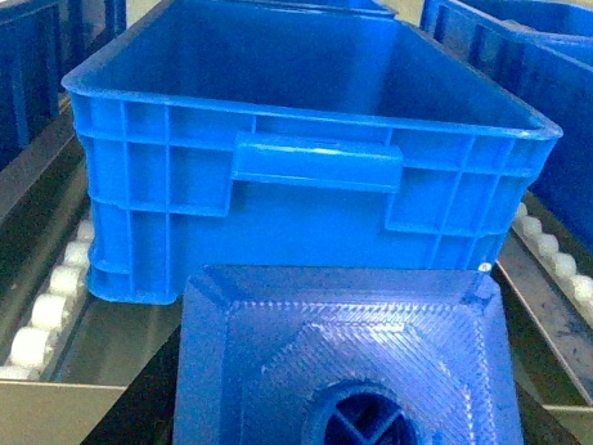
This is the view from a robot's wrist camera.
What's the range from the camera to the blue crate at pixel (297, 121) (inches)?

about 12in

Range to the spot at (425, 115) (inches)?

about 22in

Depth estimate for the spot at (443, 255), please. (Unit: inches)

about 15in

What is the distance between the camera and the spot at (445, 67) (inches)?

about 21in

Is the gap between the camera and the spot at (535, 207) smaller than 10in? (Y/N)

N

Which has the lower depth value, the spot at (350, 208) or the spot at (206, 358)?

the spot at (206, 358)

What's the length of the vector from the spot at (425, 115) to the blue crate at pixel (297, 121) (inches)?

about 12in

